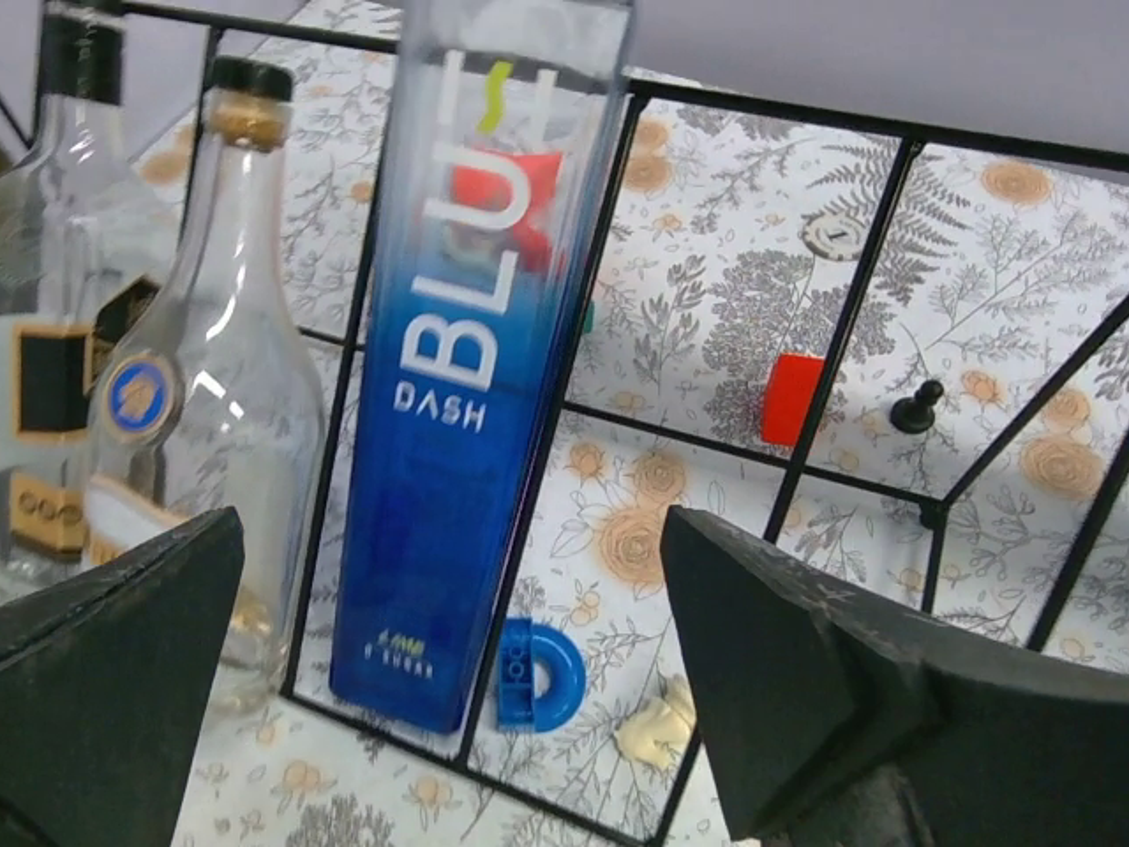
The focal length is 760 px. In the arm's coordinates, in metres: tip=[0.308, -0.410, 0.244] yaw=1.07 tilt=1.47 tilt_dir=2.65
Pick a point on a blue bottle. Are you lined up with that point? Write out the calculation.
Blue bottle: at (501, 142)
Where the gripper would land if it went straight down: (496, 761)
Offset right in the image: about 0.014 m
Offset up in the image: about 0.114 m
Image right, in the arm's axes = (cos(yaw), sin(yaw)) = (cos(1.07), sin(1.07)) = (0.480, 0.877)
Image up, in the arm's axes = (-sin(yaw), cos(yaw)) = (-0.877, 0.480)
Move = offset right * image right + offset up * image up = 0.014 * (0.480, 0.877) + 0.114 * (-0.877, 0.480) = (-0.093, 0.067) m
Target = tip + move = (0.308, -0.410) + (-0.093, 0.067) = (0.215, -0.343) m
Length of the move = sqrt((-0.093)^2 + 0.067^2) = 0.115 m
Lined up (within 0.02 m)? 0.115 >= 0.02, so no
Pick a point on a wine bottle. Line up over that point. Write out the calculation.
Wine bottle: at (205, 413)
Where the gripper would land if it went straight down: (496, 761)
Offset right in the image: about -0.092 m
Offset up in the image: about 0.083 m
Image right, in the arm's axes = (cos(yaw), sin(yaw)) = (cos(1.07), sin(1.07)) = (0.480, 0.877)
Image up, in the arm's axes = (-sin(yaw), cos(yaw)) = (-0.877, 0.480)
Move = offset right * image right + offset up * image up = -0.092 * (0.480, 0.877) + 0.083 * (-0.877, 0.480) = (-0.117, -0.041) m
Target = tip + move = (0.308, -0.410) + (-0.117, -0.041) = (0.191, -0.451) m
Length of the move = sqrt((-0.117)^2 + (-0.041)^2) = 0.124 m
Already lined up (within 0.02 m)? 0.124 >= 0.02, so no
